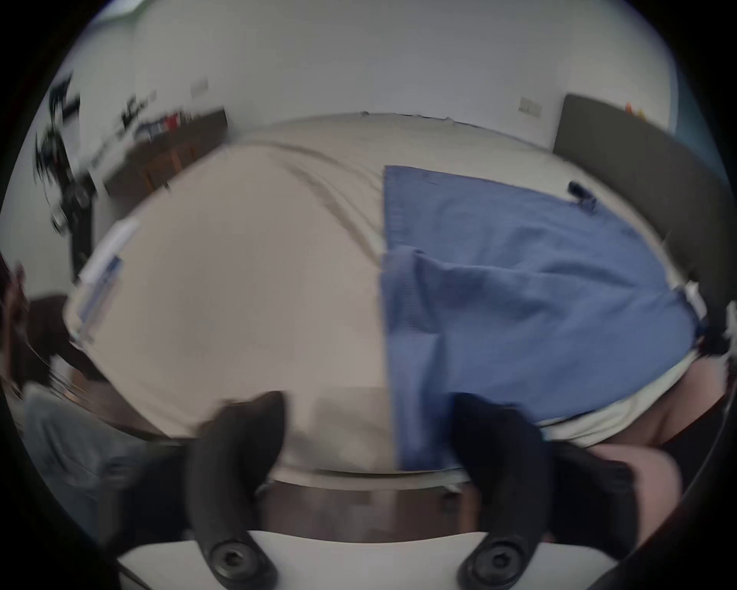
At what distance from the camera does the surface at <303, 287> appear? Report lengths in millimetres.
About 181 mm.
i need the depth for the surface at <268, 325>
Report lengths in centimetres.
About 16.1 cm.
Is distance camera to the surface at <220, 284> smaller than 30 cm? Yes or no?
Yes.
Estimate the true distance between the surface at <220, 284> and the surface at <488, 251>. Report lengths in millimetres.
About 269 mm.
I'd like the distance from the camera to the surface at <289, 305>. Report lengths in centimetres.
About 17.1 cm.
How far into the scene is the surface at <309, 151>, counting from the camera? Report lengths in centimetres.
About 43.6 cm.
